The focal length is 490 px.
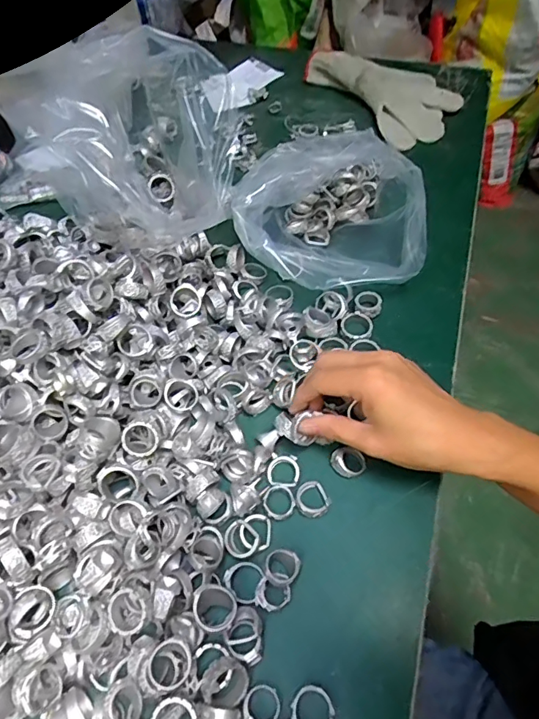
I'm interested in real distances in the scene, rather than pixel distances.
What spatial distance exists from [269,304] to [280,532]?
18.4cm

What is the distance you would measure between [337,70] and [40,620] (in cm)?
62.2

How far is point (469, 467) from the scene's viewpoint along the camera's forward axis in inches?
11.67

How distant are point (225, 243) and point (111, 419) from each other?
0.202 metres

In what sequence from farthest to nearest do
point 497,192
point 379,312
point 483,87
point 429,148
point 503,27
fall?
1. point 497,192
2. point 503,27
3. point 483,87
4. point 429,148
5. point 379,312

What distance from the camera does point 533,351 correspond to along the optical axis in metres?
1.255

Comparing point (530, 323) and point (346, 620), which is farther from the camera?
point (530, 323)

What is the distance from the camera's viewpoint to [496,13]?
3.851ft

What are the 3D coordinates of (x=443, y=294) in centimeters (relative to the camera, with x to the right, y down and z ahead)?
(15.9, -5.9, 44.2)

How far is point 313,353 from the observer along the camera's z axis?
40.0cm

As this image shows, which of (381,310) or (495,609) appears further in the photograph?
(495,609)

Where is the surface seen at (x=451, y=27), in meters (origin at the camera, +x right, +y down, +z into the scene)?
(0.480, -0.875, 1.285)

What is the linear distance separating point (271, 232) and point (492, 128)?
127.7 centimetres

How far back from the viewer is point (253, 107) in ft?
1.927

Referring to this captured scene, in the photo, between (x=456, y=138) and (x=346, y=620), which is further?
(x=456, y=138)

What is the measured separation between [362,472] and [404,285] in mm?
180

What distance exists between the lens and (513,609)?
91.5cm

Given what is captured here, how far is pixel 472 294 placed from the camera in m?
1.450

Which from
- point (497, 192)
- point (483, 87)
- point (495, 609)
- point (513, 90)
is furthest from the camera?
point (497, 192)

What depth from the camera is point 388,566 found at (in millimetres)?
334

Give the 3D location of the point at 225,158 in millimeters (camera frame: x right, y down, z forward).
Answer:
(-49, -223, 540)

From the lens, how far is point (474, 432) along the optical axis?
0.296 m

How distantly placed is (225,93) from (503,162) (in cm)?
123.9
